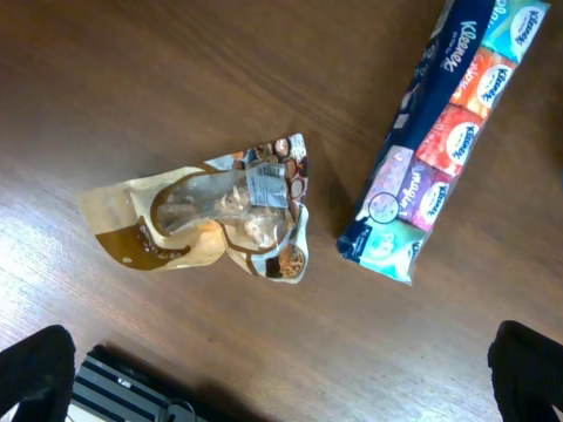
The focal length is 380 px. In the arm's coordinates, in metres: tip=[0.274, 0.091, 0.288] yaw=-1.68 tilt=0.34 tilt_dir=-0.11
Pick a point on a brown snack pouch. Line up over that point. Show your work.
Brown snack pouch: at (190, 212)
Where the gripper would land: (300, 216)
Gap right in the image ~ -0.104 m
Gap up in the image ~ 0.002 m
Image right, in the arm's axes = (cos(yaw), sin(yaw)) = (cos(-1.68), sin(-1.68)) = (-0.109, -0.994)
Image up, in the arm's axes = (-sin(yaw), cos(yaw)) = (0.994, -0.109)
Move = gap right * image right + gap up * image up = -0.104 * (-0.109, -0.994) + 0.002 * (0.994, -0.109) = (0.013, 0.103) m
Goal = tip + move = (0.274, 0.091) + (0.013, 0.103) = (0.287, 0.194) m
Distance to move = sqrt(0.013**2 + 0.103**2) = 0.104 m
Lined up to begin with (within 0.02 m)? 0.104 >= 0.02, so no
